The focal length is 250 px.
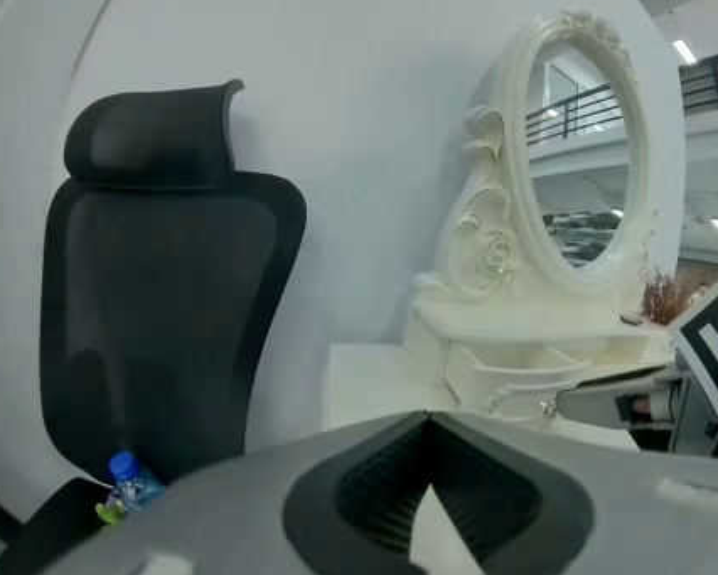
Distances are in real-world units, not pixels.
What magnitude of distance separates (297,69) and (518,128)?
397mm

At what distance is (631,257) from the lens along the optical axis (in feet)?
1.30

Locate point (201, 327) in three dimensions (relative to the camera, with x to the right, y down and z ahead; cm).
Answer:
(-20.2, 5.0, 31.5)

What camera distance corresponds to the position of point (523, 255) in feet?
1.25

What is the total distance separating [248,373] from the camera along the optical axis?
0.32m

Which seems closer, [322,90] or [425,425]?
[425,425]

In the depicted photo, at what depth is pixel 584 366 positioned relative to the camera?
193mm

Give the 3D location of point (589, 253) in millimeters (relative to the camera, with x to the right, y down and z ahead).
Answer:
(520, -80, 430)

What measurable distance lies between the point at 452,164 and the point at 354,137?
0.18 metres

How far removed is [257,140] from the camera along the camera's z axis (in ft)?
1.32

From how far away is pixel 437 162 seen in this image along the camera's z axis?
0.42 metres

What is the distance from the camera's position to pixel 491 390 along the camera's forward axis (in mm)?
206

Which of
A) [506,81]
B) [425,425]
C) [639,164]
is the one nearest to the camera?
[425,425]

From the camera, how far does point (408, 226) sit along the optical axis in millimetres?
441

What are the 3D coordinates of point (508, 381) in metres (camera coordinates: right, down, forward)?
(0.133, 0.089, 0.199)

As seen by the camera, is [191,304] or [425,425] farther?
[191,304]

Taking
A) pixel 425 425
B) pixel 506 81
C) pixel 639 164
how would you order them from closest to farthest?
pixel 425 425
pixel 506 81
pixel 639 164

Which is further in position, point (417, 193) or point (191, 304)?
point (417, 193)

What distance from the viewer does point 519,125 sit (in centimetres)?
31.8

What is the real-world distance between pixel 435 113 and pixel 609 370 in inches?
24.37

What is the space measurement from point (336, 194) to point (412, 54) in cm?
31.4

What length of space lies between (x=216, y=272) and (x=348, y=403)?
228mm

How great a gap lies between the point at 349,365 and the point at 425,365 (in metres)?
0.11
